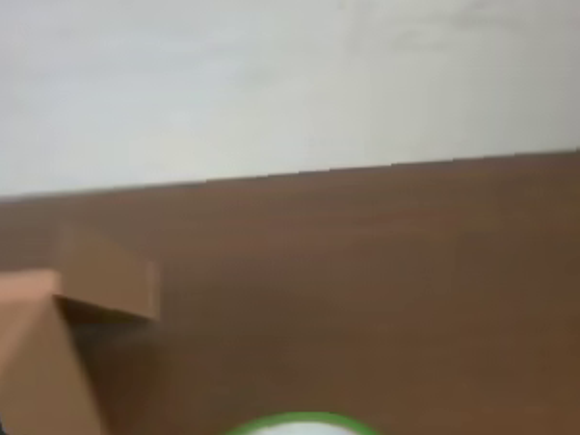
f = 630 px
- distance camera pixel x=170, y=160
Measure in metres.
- 0.642 m
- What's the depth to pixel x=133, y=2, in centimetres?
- 57.3 cm
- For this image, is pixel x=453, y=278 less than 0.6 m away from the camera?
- yes
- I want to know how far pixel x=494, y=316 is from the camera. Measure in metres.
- 0.387 m
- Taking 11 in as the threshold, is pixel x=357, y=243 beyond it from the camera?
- yes
